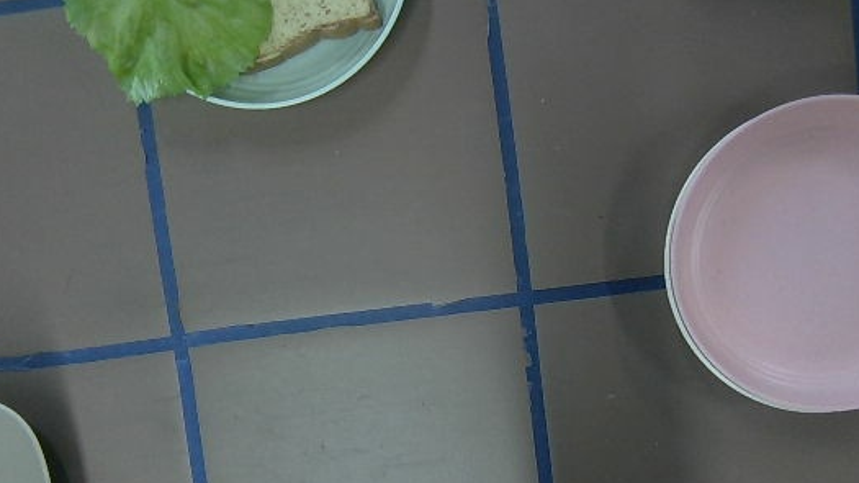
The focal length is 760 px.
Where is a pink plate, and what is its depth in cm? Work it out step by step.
Pixel: (827, 239)
Opposite edges: (825, 97), (825, 410)
Size in pixels = 410 - 97 = 313 px
Physical size ≈ 20.3 cm
Distance = focal length × physical size / size in pixels = 760 × 20.3 / 313 = 49.3 cm
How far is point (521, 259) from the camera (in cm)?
52.2
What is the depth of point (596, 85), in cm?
51.3
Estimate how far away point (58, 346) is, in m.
0.532
